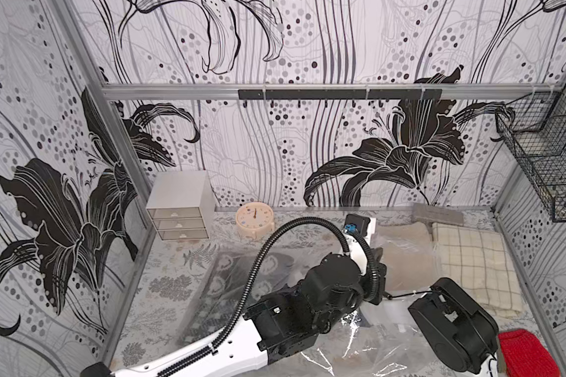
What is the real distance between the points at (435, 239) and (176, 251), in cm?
79.2
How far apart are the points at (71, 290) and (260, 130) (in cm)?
63.6
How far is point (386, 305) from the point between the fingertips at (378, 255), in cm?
9.8
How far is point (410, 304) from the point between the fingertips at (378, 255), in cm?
10.7
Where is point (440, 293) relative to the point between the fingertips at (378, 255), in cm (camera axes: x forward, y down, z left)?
-4.2, 6.4, -9.8
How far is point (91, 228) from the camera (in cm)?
92.2
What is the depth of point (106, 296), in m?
0.999
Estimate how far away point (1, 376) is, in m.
0.666
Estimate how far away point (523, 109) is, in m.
0.988
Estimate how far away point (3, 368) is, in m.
0.669
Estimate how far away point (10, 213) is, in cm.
66.8
